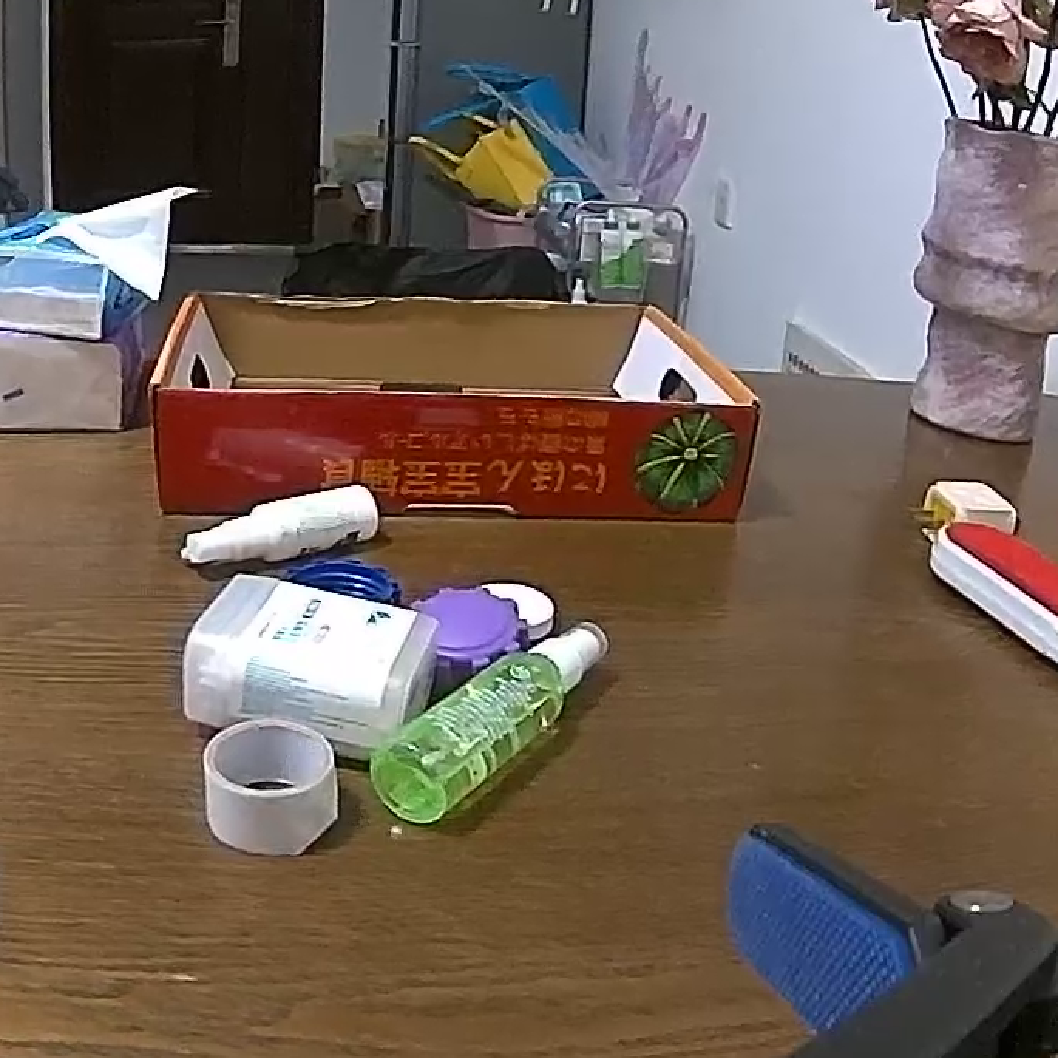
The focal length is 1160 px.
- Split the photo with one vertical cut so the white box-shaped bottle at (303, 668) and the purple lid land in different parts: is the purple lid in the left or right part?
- right
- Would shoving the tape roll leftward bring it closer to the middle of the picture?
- no
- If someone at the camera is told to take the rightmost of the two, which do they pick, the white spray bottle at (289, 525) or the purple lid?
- the purple lid
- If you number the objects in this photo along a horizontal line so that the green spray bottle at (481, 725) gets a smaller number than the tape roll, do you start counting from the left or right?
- right
